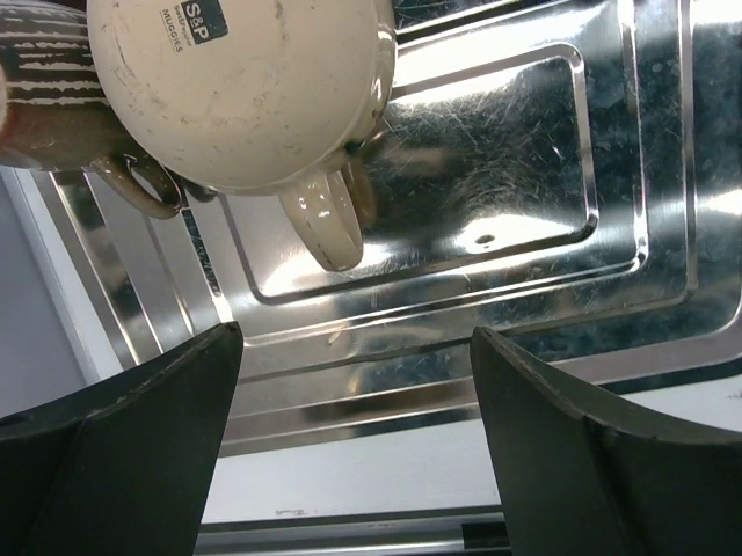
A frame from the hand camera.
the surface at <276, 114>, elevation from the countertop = 9 centimetres
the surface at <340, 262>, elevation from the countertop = 6 centimetres
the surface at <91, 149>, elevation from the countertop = 6 centimetres
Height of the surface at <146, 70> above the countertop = 10 centimetres
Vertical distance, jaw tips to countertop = 9 centimetres
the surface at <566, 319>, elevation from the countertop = 0 centimetres
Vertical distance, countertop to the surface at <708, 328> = 0 centimetres
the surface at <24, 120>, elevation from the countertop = 9 centimetres
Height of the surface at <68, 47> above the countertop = 7 centimetres
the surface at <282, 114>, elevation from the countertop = 9 centimetres
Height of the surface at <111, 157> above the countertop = 5 centimetres
